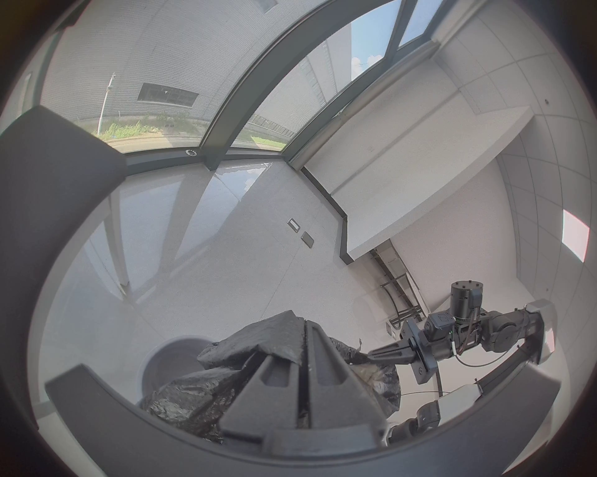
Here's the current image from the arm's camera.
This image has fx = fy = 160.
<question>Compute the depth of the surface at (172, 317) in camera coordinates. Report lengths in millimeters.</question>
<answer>About 402 mm</answer>
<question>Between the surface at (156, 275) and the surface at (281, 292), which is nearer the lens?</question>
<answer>The surface at (156, 275)</answer>
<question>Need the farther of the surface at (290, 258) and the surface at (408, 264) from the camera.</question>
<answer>The surface at (408, 264)</answer>
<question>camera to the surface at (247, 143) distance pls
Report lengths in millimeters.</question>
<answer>About 1323 mm</answer>
